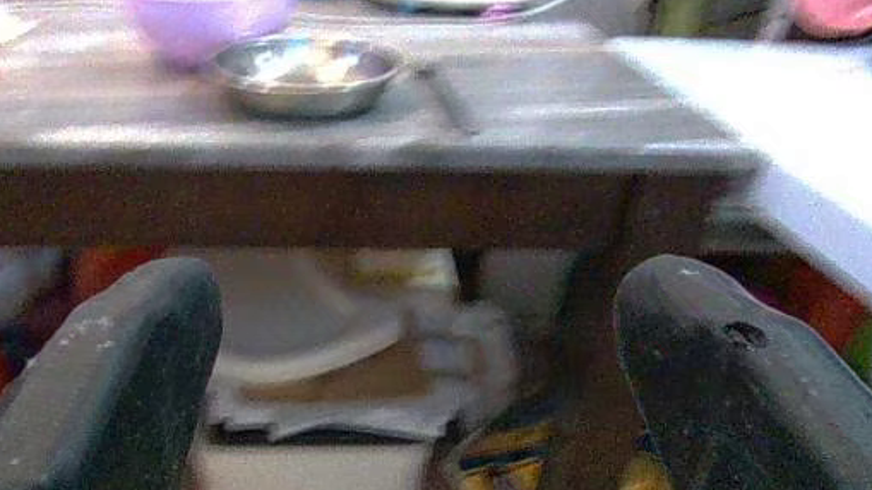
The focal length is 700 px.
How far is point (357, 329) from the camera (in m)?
0.91
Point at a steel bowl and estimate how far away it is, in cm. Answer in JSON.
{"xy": [319, 91], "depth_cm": 42.8}
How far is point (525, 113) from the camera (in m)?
0.47
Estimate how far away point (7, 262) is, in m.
0.99
